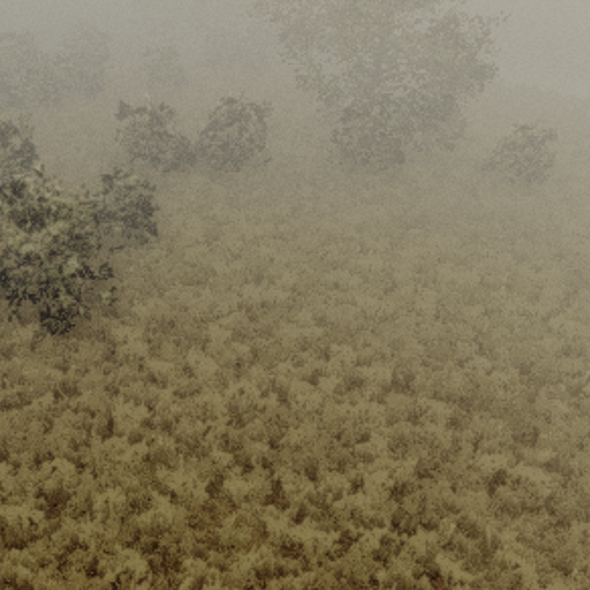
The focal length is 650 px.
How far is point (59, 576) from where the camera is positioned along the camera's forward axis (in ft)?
27.3

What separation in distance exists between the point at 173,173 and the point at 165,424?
14181 mm

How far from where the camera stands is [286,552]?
9.54 meters

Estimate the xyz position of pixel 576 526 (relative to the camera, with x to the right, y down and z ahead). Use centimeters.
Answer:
(389, 322, 1015)

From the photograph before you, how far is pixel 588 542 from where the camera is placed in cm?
1012

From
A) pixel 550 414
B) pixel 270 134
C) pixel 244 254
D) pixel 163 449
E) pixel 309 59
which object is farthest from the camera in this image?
pixel 270 134

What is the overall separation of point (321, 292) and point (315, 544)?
8051mm

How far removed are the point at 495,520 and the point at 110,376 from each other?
6.85 meters

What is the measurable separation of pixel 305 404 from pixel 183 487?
3.22 metres

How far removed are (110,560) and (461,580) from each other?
4757mm

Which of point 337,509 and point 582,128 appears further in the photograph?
point 582,128

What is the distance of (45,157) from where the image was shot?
24059 millimetres

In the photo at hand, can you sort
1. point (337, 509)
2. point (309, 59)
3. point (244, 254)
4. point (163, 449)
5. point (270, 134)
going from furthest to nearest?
point (270, 134), point (309, 59), point (244, 254), point (163, 449), point (337, 509)

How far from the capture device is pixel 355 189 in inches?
924

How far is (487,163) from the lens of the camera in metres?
27.6

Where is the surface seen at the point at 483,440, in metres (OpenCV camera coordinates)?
(3.05, 2.38, 11.64)

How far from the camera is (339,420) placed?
11.6 m

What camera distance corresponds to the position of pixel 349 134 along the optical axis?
82.1 feet

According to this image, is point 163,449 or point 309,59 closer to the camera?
point 163,449

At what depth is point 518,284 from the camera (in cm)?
1734

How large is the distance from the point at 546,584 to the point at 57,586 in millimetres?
6049

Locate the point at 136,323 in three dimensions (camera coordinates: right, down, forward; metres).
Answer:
(-3.38, 0.57, 13.43)
